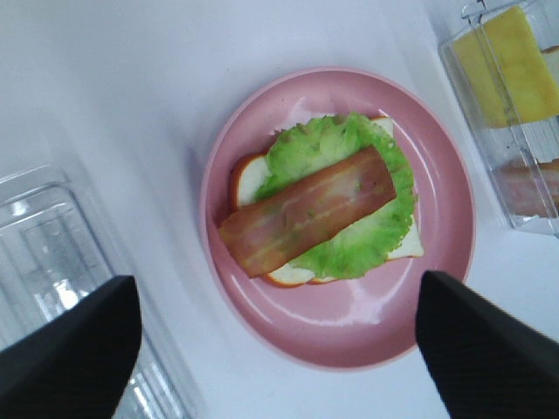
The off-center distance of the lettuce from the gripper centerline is 2.4 cm to the right.
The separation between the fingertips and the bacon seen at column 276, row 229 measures 15.3 cm.
